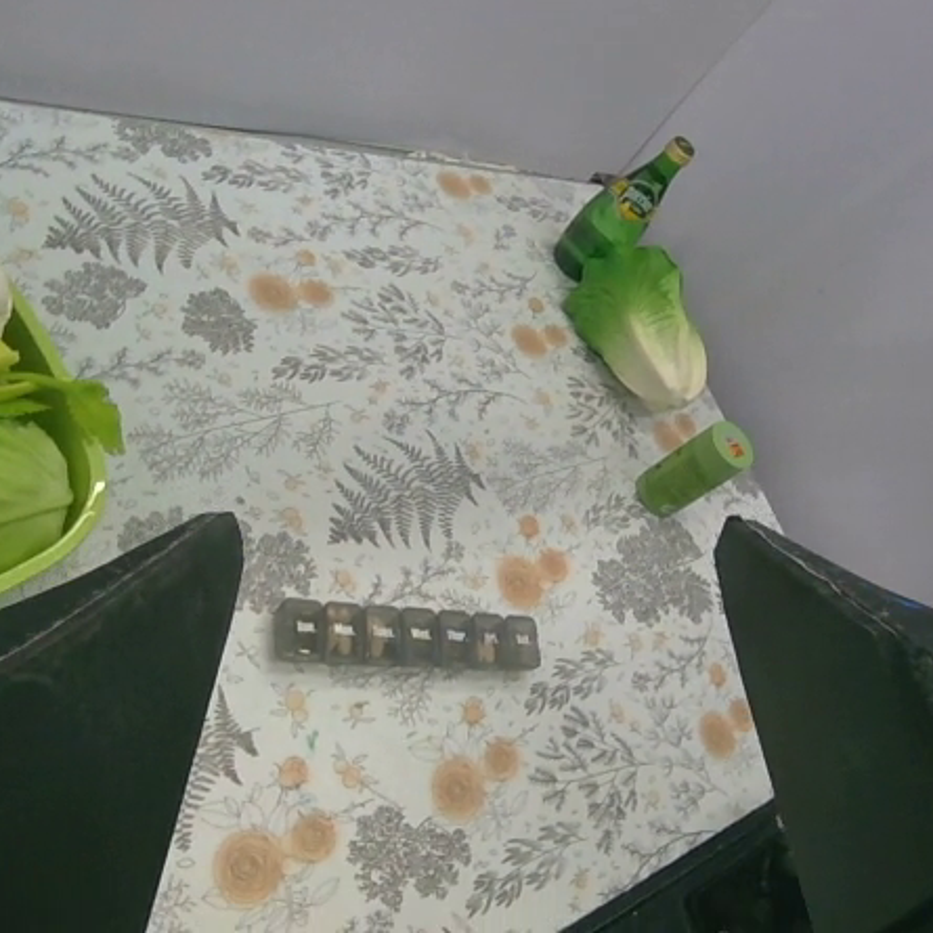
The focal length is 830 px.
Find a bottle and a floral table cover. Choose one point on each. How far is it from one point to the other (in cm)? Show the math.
Bottle: pixel (613, 221), depth ≈ 84.8 cm
Floral table cover: pixel (323, 330), depth ≈ 69.4 cm
Offset across the image ≈ 29.9 cm
Depth offset = 84.8 - 69.4 = 15.4 cm
Distance = sqrt(offset across the image^2 + depth offset^2) = sqrt(29.9^2 + 15.4^2) = 33.6 cm
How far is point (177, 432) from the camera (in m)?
0.577
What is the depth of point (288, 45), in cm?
72.1
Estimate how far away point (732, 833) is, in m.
0.657
